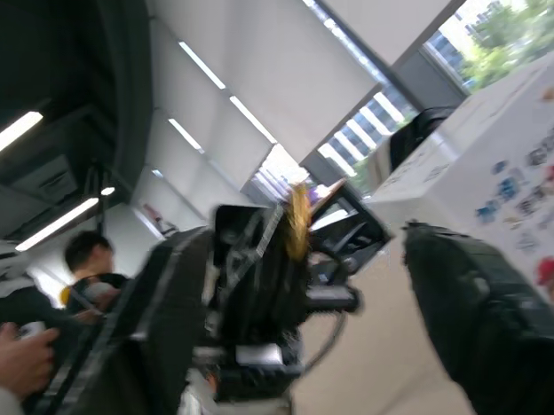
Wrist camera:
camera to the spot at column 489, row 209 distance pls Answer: 22.5 cm
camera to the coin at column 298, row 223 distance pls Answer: 14.6 cm
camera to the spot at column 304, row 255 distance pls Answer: 15.4 cm
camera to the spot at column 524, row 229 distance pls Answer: 22.4 cm
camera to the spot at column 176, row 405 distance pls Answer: 7.3 cm
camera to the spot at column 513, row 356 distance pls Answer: 6.1 cm
